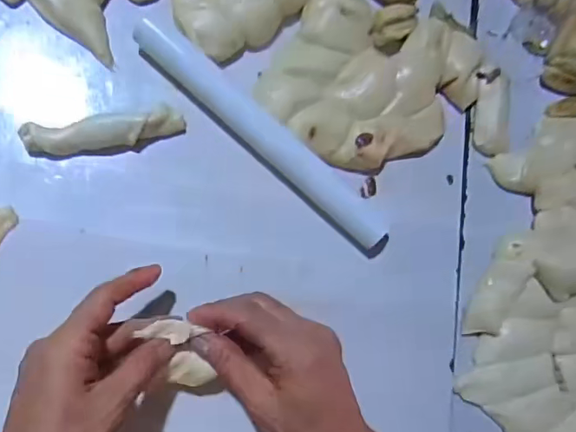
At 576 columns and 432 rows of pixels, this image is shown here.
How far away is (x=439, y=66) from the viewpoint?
1.357 ft

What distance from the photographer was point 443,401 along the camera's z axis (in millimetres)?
397

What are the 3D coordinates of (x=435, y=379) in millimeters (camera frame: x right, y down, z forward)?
(119, 135, 400)

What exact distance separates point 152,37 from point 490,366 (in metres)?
0.360

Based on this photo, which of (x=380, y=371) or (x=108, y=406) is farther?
(x=380, y=371)

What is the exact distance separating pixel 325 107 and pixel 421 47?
89 mm

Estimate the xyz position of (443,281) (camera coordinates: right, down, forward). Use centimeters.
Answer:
(12.4, 5.6, 41.3)

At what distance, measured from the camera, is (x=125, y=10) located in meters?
0.367

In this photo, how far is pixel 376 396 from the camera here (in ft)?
1.341

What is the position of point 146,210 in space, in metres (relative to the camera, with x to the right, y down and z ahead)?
(-0.106, -0.003, 0.354)

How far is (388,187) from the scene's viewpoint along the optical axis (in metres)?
0.411

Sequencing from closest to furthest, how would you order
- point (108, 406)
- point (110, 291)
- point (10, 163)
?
point (108, 406) < point (110, 291) < point (10, 163)

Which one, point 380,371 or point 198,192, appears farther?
point 380,371

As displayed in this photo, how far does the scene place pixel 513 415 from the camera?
0.404 metres

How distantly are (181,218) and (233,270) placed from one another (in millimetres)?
55

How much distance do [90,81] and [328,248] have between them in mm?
221

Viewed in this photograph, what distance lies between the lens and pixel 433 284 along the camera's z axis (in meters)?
0.412

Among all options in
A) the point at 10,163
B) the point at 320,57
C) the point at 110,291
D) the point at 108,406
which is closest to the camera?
the point at 108,406

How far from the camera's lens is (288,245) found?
39.2cm

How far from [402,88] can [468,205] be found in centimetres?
10.9

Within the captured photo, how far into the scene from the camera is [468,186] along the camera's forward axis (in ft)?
1.391

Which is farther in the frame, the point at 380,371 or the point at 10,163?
the point at 380,371

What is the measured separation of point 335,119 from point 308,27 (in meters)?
0.072
